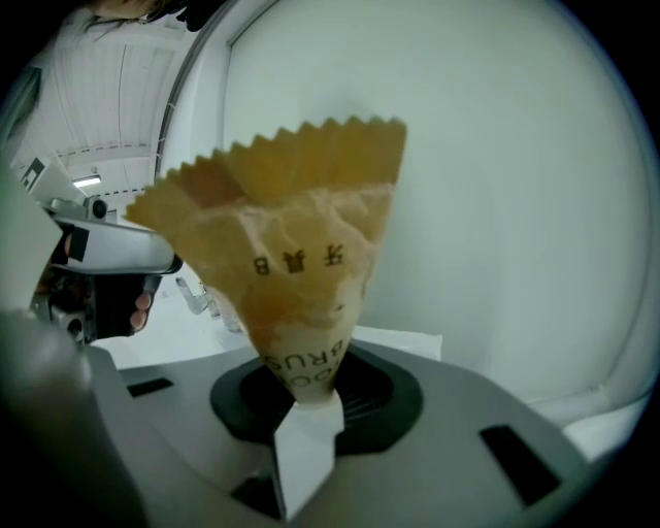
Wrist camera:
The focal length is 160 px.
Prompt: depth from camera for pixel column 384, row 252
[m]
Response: Roughly 0.320 metres.

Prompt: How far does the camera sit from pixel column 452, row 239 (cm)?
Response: Roughly 24.5 centimetres.

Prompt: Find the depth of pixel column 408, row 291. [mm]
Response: Roughly 311 millimetres.

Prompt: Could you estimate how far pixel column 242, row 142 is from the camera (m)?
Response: Roughly 0.479 metres.

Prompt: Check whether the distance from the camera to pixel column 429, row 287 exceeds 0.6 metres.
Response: No.

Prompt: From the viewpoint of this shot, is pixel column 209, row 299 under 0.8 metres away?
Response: Yes.

